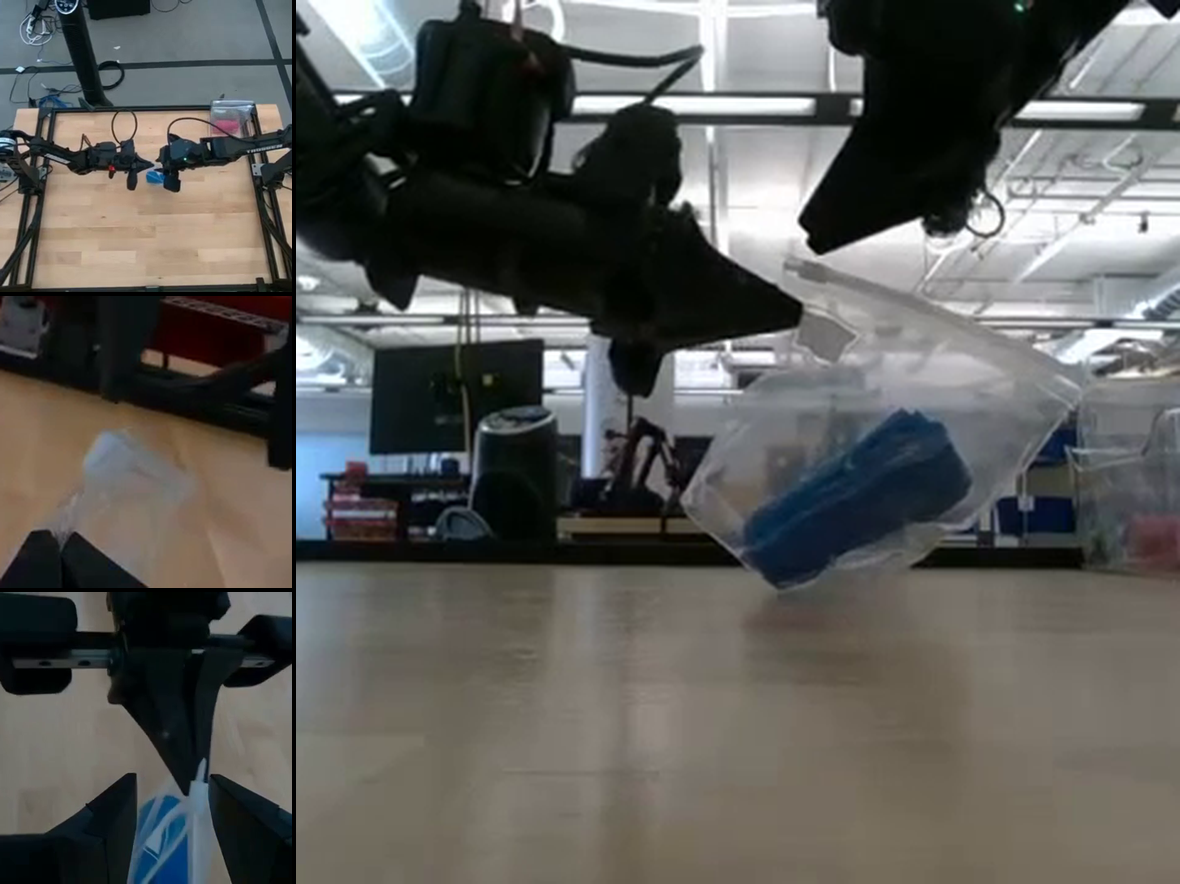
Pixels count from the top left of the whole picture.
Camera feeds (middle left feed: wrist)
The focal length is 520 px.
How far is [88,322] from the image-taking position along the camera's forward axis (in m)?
0.51

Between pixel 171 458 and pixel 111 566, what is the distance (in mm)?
390

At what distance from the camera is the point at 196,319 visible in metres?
2.00

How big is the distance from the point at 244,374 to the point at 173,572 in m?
0.27

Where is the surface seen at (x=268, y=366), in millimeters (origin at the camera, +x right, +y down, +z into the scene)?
(112, -72, 551)

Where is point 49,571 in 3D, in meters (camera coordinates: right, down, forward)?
(-0.015, 0.020, 0.081)

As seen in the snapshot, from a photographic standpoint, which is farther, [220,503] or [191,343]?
[191,343]

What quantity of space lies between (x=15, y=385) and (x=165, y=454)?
0.15 meters

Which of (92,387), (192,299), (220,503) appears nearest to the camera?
(220,503)

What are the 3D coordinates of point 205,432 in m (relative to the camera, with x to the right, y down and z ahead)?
(0.055, -0.009, 0.548)

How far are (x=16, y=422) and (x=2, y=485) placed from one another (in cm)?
9.2

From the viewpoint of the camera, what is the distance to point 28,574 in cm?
7.9

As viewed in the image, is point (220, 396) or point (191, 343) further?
point (191, 343)

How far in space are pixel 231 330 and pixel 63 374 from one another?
63.06 inches

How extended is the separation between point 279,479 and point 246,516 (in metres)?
0.09

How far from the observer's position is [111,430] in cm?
46.6

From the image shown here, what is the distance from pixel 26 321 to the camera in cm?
58.1

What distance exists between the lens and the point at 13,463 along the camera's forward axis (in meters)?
0.38

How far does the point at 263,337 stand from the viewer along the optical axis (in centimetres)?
207.9

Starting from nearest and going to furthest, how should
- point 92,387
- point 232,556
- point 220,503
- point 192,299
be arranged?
1. point 232,556
2. point 220,503
3. point 92,387
4. point 192,299

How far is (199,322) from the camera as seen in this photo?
2004 millimetres

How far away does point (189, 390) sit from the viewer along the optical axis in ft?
1.83

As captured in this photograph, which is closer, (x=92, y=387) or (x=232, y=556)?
(x=232, y=556)
